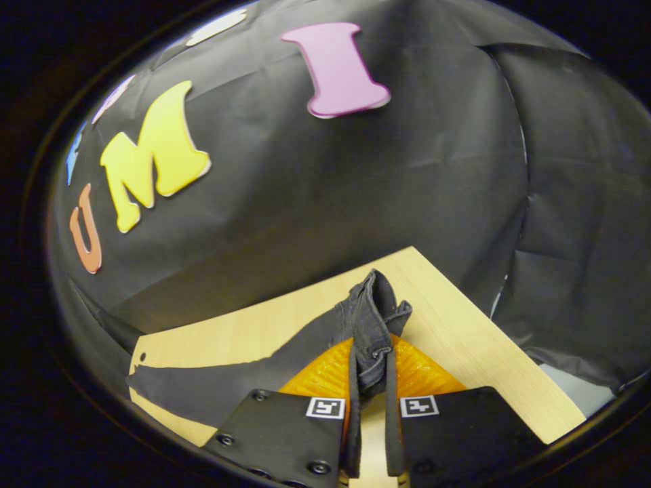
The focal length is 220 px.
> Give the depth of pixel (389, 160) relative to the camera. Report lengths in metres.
0.395 metres
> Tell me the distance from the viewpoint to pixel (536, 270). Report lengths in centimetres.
45.3 centimetres
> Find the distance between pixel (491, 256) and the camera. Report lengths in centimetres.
50.6 centimetres
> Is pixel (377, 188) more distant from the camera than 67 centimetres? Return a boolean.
False
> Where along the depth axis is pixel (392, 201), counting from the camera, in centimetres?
44.1 centimetres
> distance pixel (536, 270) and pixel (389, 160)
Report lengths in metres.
0.628 metres
